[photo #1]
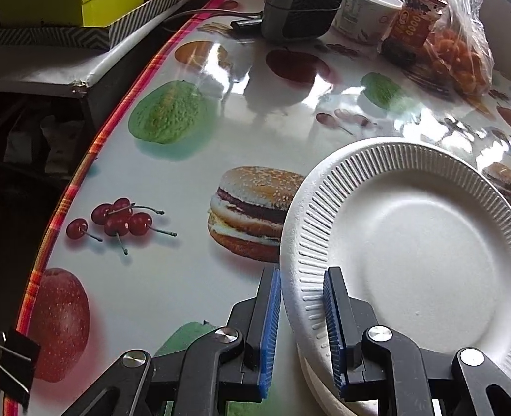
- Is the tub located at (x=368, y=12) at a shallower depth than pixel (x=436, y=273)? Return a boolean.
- False
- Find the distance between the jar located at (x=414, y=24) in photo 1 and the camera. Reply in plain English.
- Roughly 0.345 metres from the viewpoint.
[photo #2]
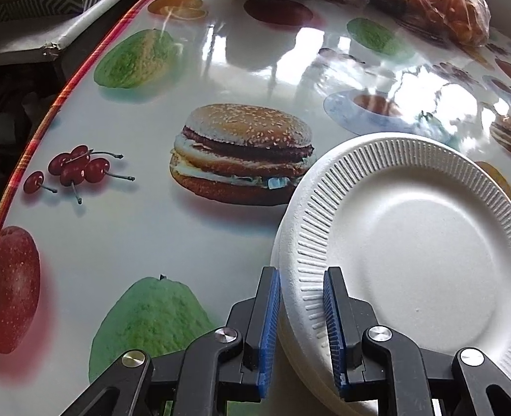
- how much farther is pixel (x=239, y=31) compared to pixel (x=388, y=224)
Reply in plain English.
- It's 0.112 metres deeper.
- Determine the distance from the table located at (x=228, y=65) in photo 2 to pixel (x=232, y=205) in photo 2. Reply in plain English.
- approx 0.133 metres
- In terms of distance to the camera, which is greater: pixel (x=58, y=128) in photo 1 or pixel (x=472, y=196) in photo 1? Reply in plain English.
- Pixel (x=58, y=128) in photo 1 lies farther out.
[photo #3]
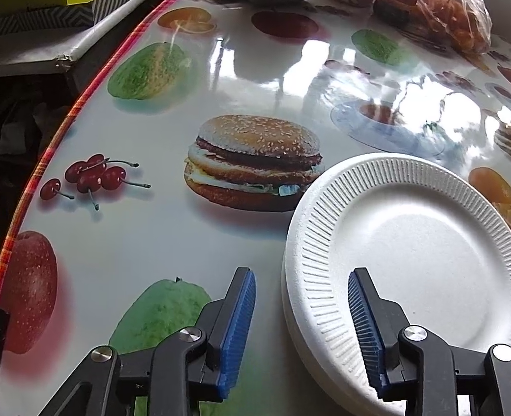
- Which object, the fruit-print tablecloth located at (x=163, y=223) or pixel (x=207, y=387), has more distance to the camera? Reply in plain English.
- It would be the fruit-print tablecloth located at (x=163, y=223).
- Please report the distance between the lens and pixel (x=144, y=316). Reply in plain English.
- Depth: 0.148 metres.
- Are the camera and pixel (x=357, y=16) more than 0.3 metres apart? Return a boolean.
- True
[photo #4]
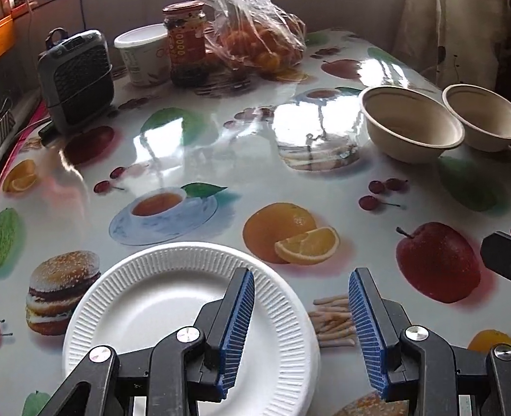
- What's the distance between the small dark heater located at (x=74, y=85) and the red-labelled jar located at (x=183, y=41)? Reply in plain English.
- It comes to 0.175 metres.
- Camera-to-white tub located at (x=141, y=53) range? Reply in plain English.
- I'd say 0.424 metres.
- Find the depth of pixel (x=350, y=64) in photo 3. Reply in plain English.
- Roughly 0.282 metres from the viewpoint.
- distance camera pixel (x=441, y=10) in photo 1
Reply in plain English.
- 0.322 metres, roughly.
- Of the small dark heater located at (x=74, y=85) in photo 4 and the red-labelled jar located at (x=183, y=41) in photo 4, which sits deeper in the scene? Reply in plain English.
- The red-labelled jar is further.
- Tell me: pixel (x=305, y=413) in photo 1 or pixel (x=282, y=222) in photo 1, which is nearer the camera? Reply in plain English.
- It's pixel (x=305, y=413) in photo 1.
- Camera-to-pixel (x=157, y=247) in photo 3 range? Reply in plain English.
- Around 0.169 metres.
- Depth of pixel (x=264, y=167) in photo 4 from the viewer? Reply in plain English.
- Depth: 0.318 metres.
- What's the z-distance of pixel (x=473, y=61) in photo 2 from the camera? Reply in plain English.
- Looks like 0.334 metres.
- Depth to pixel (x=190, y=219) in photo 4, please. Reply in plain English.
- I'd say 0.278 metres.
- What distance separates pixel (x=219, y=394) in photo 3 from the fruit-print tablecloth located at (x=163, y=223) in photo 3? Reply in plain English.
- Just about 0.123 metres.
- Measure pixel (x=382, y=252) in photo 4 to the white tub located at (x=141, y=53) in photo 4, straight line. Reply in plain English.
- 0.453 metres or so.
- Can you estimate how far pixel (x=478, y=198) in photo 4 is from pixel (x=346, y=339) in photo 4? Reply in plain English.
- Roughly 0.224 metres.
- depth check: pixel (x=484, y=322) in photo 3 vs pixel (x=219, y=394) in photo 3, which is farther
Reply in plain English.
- It's pixel (x=484, y=322) in photo 3.
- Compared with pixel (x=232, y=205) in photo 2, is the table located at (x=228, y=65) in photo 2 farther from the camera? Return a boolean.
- True
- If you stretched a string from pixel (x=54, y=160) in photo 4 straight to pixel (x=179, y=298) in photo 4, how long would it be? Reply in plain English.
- About 0.295 metres.
